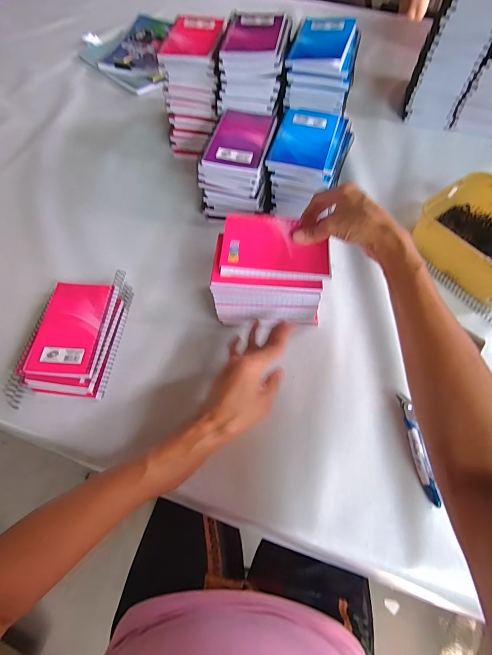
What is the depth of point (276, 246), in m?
0.398
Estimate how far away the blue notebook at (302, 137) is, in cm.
48.5
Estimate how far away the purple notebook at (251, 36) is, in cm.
49.0
